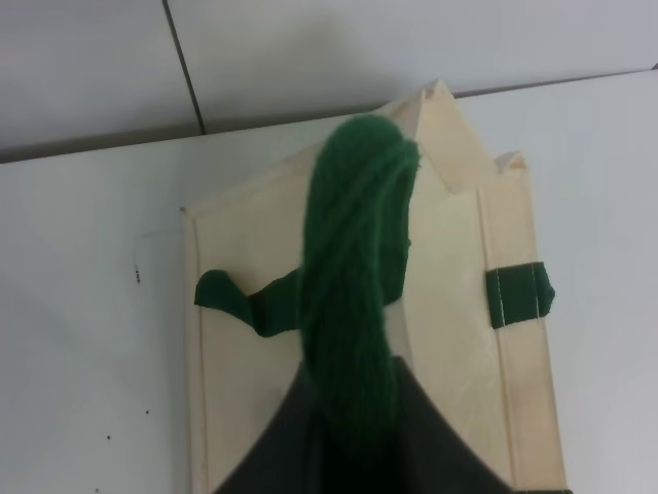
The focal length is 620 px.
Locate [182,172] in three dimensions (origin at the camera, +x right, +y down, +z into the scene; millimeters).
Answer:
(-127, -62, 546)

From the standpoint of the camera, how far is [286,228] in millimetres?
465

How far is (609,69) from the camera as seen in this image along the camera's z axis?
2.004 feet

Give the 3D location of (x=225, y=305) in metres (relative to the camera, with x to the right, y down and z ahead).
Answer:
(-0.075, 0.046, 0.461)

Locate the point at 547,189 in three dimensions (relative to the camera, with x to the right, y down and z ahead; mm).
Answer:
(191, -46, 546)

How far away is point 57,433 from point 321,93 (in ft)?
1.202

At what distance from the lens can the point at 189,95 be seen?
57.1cm

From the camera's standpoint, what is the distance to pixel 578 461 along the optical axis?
0.482 meters

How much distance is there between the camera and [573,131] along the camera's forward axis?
1.847 feet

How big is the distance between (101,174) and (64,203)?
0.039 metres

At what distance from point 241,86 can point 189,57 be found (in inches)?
2.33

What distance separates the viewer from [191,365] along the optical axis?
49.0 centimetres

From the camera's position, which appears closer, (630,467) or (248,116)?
(630,467)

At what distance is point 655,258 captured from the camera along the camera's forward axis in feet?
1.741

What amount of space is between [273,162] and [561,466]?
13.25 inches

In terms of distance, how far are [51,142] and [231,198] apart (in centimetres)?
22.8

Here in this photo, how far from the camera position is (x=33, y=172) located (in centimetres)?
54.3

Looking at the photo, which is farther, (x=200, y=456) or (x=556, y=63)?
(x=556, y=63)

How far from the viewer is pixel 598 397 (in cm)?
49.7

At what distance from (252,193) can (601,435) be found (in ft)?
1.082

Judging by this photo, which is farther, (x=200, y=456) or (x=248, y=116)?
(x=248, y=116)
